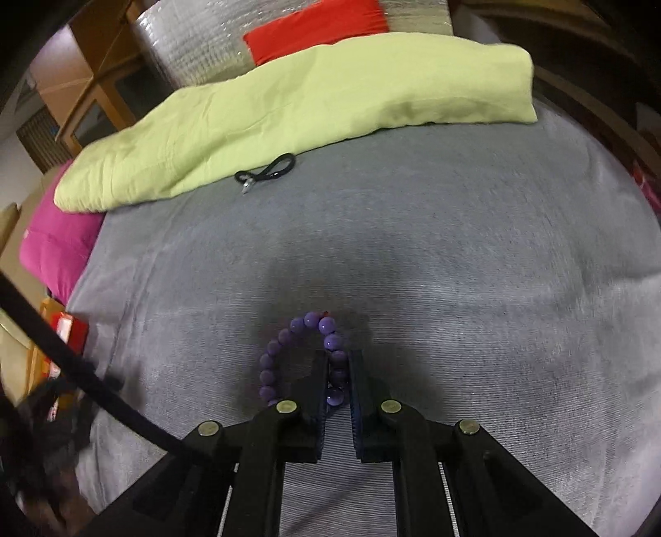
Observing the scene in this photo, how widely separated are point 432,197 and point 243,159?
226 mm

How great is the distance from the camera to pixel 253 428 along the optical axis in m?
0.06

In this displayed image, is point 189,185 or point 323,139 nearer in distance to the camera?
point 323,139

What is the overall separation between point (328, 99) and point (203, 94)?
35.6cm

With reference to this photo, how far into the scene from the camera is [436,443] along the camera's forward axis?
0.200ft

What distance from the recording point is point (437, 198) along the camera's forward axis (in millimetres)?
171

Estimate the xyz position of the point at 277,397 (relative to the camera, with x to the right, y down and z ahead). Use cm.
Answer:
(-3.0, 5.6, 12.3)

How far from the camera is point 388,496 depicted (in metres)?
0.09

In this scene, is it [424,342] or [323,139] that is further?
[323,139]

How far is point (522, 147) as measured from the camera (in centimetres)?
17.9

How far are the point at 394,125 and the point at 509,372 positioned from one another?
0.832 ft

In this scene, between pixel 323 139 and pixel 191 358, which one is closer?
pixel 191 358

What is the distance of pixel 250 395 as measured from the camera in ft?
0.45

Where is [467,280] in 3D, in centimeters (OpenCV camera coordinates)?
(7.8, -0.6, 13.5)

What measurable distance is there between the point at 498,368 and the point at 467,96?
0.26 meters

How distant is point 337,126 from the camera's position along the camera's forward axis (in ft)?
0.75

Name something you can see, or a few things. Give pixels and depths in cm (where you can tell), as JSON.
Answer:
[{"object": "black cord", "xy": [267, 172]}, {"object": "grey bedspread", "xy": [455, 248], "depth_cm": 14.7}, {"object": "purple bead bracelet", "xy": [289, 351]}, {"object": "green blanket", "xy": [289, 103], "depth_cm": 24.2}]

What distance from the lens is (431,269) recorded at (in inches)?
5.69
